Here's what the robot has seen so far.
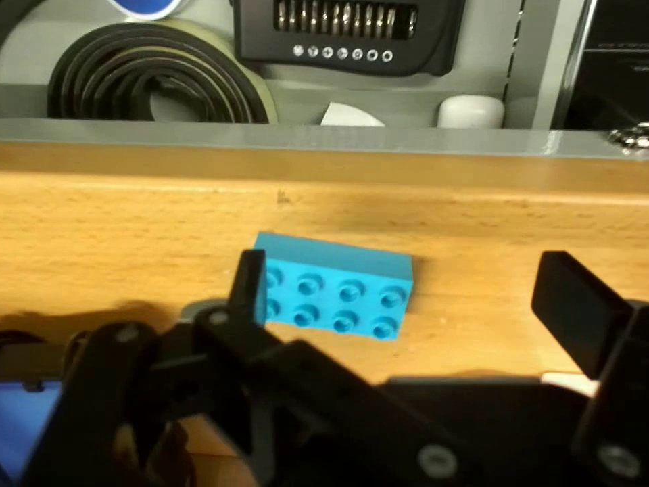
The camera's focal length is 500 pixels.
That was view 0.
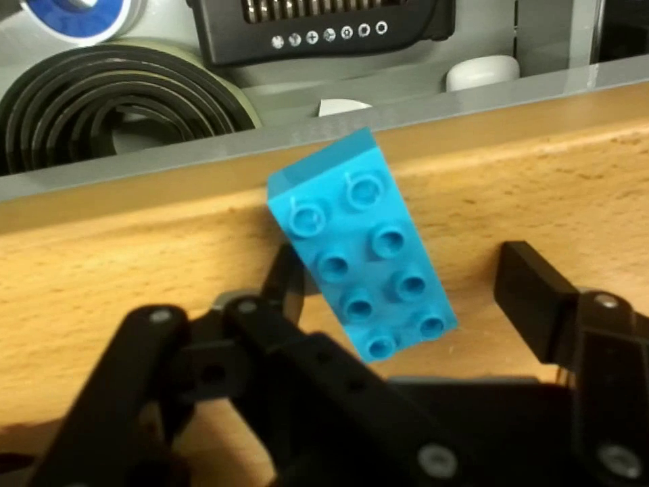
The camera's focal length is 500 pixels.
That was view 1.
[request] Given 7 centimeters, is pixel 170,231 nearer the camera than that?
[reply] no
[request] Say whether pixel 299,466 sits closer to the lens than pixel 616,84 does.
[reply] yes
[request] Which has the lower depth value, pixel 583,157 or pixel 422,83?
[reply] pixel 583,157
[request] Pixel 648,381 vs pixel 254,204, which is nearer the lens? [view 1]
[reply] pixel 648,381
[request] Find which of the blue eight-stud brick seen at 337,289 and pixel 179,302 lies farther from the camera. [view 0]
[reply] pixel 179,302
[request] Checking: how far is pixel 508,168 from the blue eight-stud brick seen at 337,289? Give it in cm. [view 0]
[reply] 8.7 centimeters
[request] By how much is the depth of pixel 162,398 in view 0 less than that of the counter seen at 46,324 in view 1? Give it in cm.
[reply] 5.5 centimeters
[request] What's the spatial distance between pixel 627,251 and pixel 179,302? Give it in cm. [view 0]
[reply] 19.0 centimeters
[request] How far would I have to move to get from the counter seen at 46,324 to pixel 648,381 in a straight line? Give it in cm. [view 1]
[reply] 16.9 centimeters
